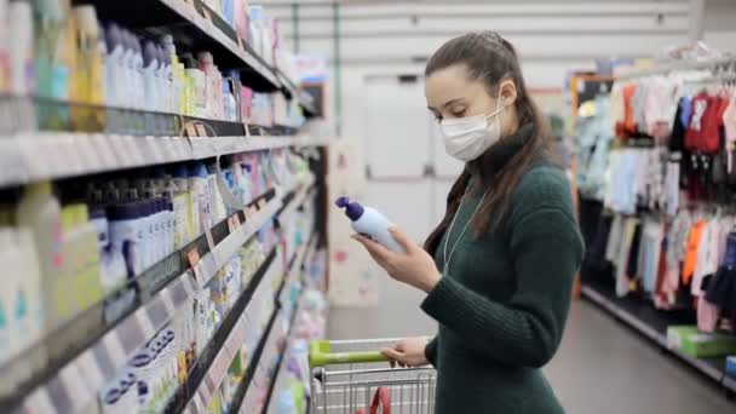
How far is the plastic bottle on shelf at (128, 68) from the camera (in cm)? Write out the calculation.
Edges: (127, 30), (128, 106)
True span ≈ 16.0 cm
Span in pixels = √((128 − 127)² + (106 − 30)²) = 76 px
Focal length ≈ 650 px
Distance = focal length × true span ÷ span in pixels = 650 × 16.0 ÷ 76 = 136.8 cm
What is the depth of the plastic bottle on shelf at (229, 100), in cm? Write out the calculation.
Edges: (229, 80), (231, 121)
True span ≈ 15.3 cm
Span in pixels = √((231 − 229)² + (121 − 80)²) = 41 px
Distance = focal length × true span ÷ span in pixels = 650 × 15.3 ÷ 41 = 242.6 cm
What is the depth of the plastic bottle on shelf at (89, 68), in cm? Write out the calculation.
Edges: (89, 5), (90, 130)
True span ≈ 22.5 cm
Span in pixels = √((90 − 89)² + (130 − 5)²) = 125 px
Distance = focal length × true span ÷ span in pixels = 650 × 22.5 ÷ 125 = 117.0 cm
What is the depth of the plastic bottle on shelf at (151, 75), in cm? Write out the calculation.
Edges: (149, 41), (152, 110)
True span ≈ 16.2 cm
Span in pixels = √((152 − 149)² + (110 − 41)²) = 69 px
Distance = focal length × true span ÷ span in pixels = 650 × 16.2 ÷ 69 = 152.6 cm
